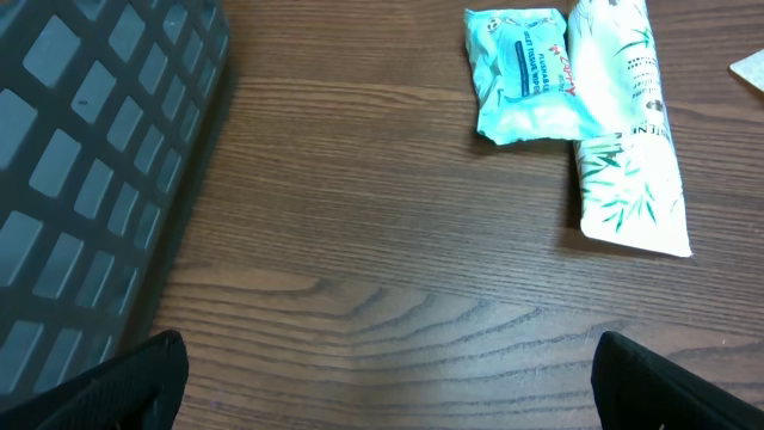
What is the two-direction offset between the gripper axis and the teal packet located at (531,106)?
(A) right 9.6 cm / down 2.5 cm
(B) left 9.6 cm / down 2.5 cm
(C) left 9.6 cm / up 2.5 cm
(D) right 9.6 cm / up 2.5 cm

(D)

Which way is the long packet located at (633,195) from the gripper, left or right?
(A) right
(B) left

(A)

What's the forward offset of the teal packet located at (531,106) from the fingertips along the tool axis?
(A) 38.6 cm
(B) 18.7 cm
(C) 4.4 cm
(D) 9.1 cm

(B)

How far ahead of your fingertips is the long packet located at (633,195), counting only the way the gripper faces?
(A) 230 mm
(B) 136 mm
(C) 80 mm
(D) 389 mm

(B)

